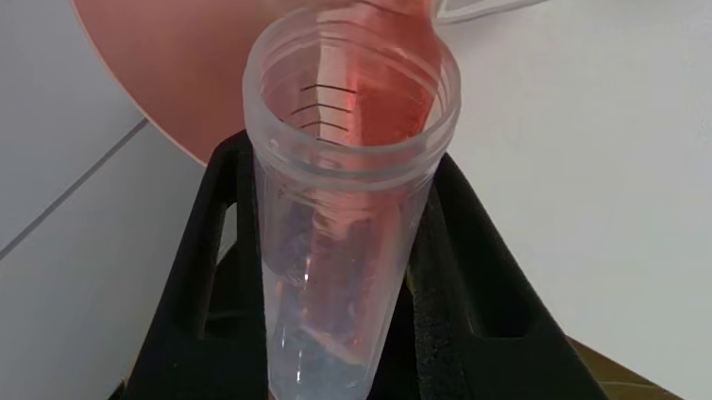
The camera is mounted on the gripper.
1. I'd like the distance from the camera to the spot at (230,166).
Looks like 11.7 centimeters.
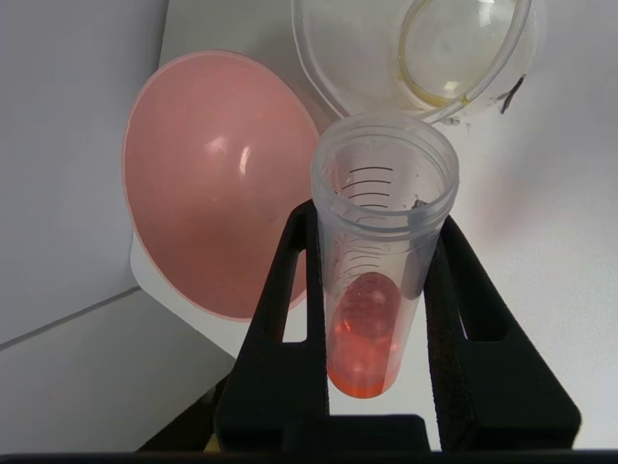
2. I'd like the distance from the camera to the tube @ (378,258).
Looks like 9.9 centimeters.
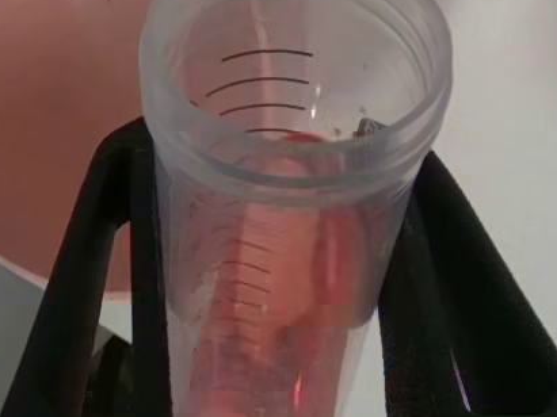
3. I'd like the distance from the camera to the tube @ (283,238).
Looks like 10.1 centimeters.
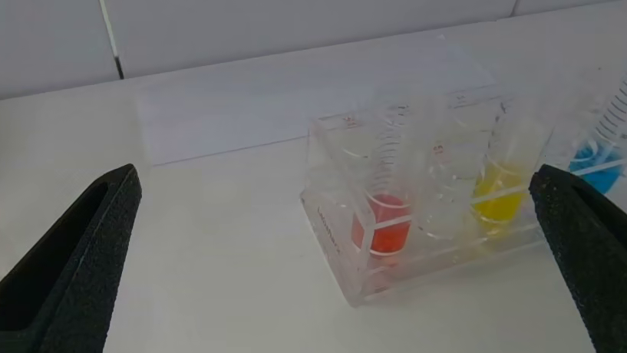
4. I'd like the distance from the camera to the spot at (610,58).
Looks like 48.7 centimeters.
